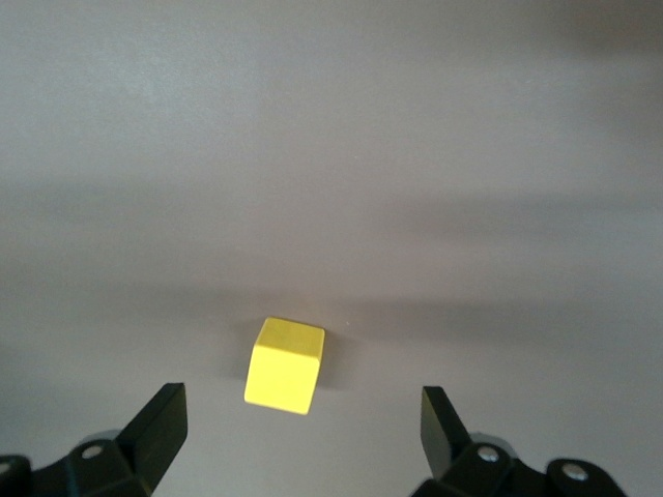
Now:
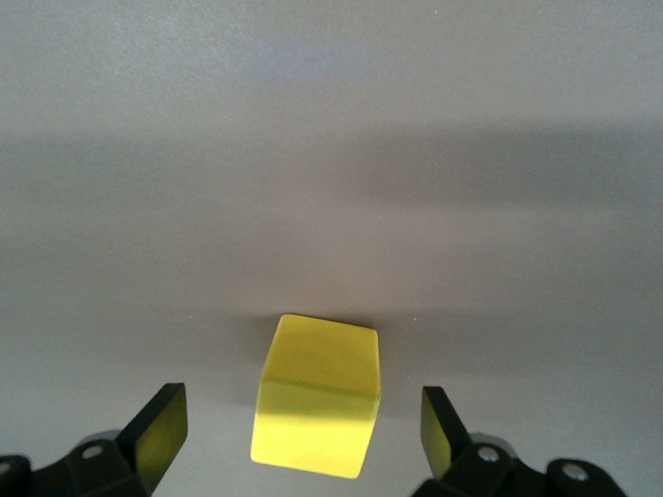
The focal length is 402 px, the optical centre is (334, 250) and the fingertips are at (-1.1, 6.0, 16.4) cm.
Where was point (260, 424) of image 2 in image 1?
[252, 375]
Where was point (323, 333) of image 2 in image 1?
[293, 328]
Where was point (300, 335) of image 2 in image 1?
[278, 328]
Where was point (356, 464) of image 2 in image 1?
[307, 403]
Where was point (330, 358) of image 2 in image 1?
[295, 340]
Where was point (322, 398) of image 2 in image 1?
[291, 357]
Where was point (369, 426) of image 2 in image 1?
[314, 376]
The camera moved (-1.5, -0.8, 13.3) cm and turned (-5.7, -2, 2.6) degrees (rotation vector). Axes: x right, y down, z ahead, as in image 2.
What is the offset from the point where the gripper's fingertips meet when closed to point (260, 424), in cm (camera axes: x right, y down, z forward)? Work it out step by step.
Same point in image 1: (252, 375)
Lens distortion: small
Corrected for the turn = (252, 375) rotated by (5.7, 2, -2.6) degrees = (273, 335)
Shift in y = 335 − 424 = -89 px
Pixels from centre = 335 − 250 = 85 px
Depth = (focal length × move down − pixels from centre × move ahead) ÷ shift = (402 × (-0.8) − 85 × 13.3) ÷ (-89) = (-321.6 − 1130.5) ÷ (-89) = -1452.1 ÷ (-89) = 16.3 cm
Right of the camera = (x − centre x) × depth ÷ focal length = (260 − 334) × 16.3 ÷ 402 = -3.0 cm
Down from the camera = (y − centre y) × depth ÷ focal length = (424 − 250) × 16.3 ÷ 402 = 7.1 cm
Offset = (right, down, depth) − fingertips = (-3.0, 7.1, 16.3) − (-1.1, 6.0, 16.4) = (-1.9, 1.1, -0.1) cm
Would the fingertips close on that exact spot? maybe
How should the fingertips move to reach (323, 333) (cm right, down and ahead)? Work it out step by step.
Same point in image 1: (293, 328)
Lens distortion: small
Corrected for the turn = (293, 328) rotated by (5.7, 2, -2.6) degrees = (310, 288)
Shift in y = 288 − 333 = -45 px
Pixels from centre = 288 − 250 = 38 px
Depth = (focal length × move down − pixels from centre × move ahead) ÷ shift = (402 × (-0.8) − 38 × 13.3) ÷ (-45) = (-321.6 − 505.4) ÷ (-45) = -827 ÷ (-45) = 18.4 cm
Right of the camera = (x − centre x) × depth ÷ focal length = (323 − 334) × 18.4 ÷ 402 = -0.5 cm
Down from the camera = (y − centre y) × depth ÷ focal length = (333 − 250) × 18.4 ÷ 402 = 3.8 cm
Offset = (right, down, depth) − fingertips = (-0.5, 3.8, 18.4) − (-1.1, 6.0, 16.4) = (0.6, -2.2, 2.0) cm
Would the fingertips close on that exact spot? no
